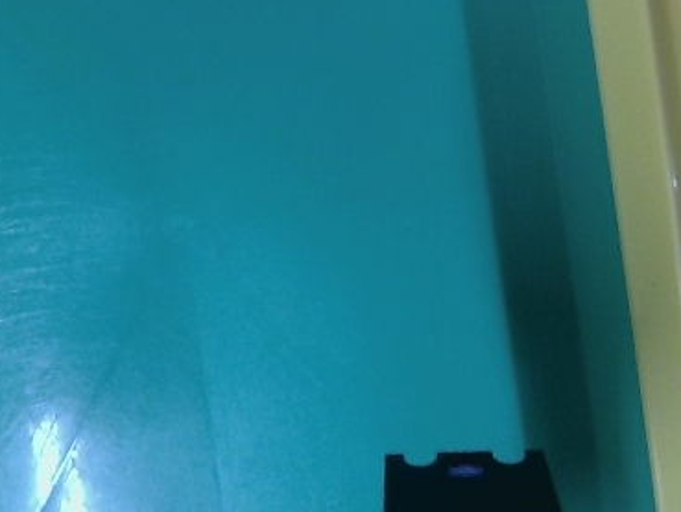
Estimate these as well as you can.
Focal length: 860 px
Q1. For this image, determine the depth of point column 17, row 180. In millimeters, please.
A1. Approximately 240 millimeters.

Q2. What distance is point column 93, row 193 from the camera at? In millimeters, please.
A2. Approximately 239 millimeters.

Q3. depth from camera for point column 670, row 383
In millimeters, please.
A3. Approximately 203 millimeters.

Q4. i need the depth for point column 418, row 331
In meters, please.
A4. Approximately 0.235 meters.

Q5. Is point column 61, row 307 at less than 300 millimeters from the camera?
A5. Yes.

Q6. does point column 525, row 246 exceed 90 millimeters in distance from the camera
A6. Yes.

